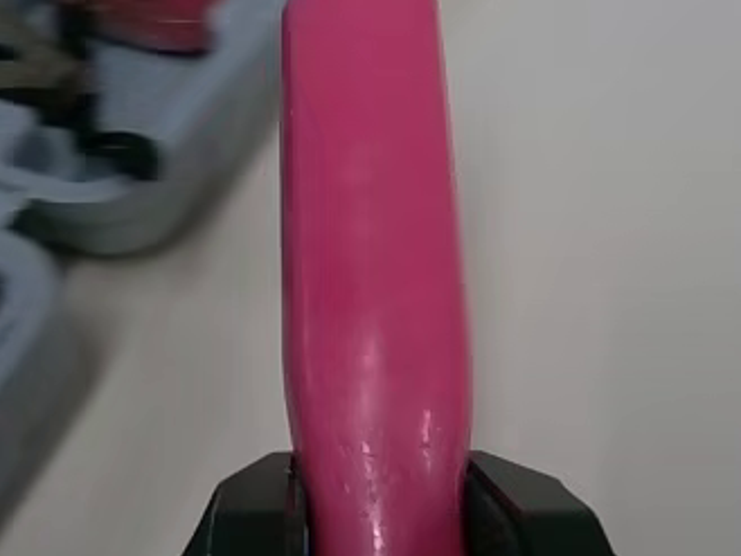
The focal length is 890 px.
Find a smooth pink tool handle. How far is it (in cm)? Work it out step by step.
Pixel: (375, 307)
Opposite edges: (285, 322), (464, 312)
Span in pixels = √((464 - 285)² + (322 - 312)²) = 179 px
True span ≈ 2.0 cm
Depth = focal length · true span / span in pixels = 890 · 2.0 / 179 = 9.9 cm
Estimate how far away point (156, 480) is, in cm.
13.9
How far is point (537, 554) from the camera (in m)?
0.07
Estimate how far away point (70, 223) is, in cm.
15.0
